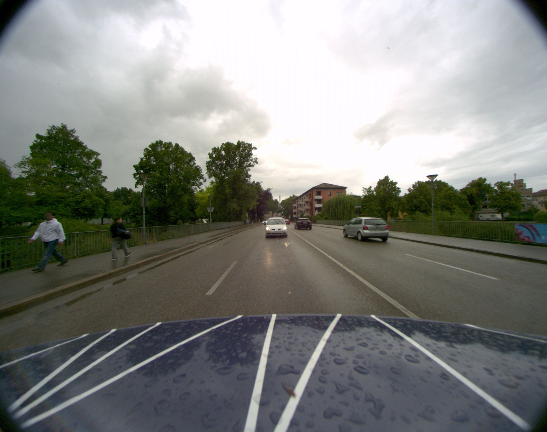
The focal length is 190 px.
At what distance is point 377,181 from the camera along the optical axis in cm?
5797

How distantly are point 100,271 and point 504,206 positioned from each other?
89676 millimetres

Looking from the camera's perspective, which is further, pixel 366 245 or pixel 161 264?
pixel 366 245

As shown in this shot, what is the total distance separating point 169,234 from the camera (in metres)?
14.2

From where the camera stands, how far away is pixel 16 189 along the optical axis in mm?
36100

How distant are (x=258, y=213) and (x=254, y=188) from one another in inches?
1054

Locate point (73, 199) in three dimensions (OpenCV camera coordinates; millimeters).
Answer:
(-45876, -4186, 43870)

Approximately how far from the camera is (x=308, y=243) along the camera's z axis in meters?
11.5

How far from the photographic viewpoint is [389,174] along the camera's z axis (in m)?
54.3

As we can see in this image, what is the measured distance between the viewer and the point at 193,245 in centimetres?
1136

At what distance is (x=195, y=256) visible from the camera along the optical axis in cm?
859

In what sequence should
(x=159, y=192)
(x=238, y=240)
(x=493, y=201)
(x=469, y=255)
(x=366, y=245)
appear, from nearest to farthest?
(x=469, y=255) < (x=366, y=245) < (x=238, y=240) < (x=159, y=192) < (x=493, y=201)

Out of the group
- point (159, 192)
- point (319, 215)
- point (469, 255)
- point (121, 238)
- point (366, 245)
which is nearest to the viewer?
point (121, 238)

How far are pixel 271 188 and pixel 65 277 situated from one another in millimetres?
69324

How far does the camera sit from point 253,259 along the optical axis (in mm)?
7688

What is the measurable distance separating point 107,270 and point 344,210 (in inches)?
1920

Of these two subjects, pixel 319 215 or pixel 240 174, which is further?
pixel 319 215

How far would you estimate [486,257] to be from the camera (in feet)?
24.3

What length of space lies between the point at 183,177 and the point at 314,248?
4962 centimetres

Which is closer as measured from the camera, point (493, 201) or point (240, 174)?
point (240, 174)

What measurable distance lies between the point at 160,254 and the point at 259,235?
983cm

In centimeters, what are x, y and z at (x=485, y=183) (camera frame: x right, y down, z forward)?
(6225, -1018, 5658)

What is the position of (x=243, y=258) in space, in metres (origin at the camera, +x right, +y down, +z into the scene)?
(-1.26, 1.64, 7.75)
